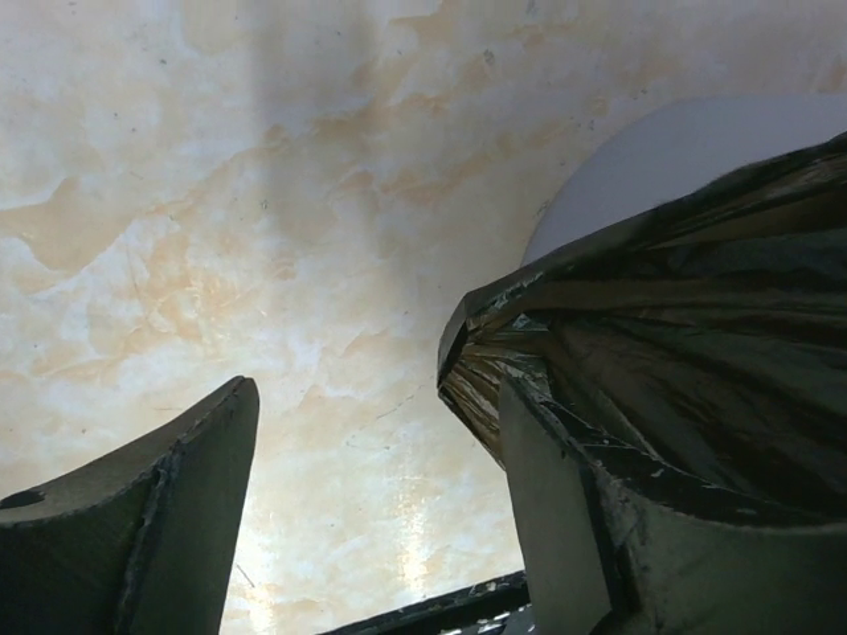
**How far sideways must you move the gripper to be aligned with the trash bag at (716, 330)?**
0.076 m to the right

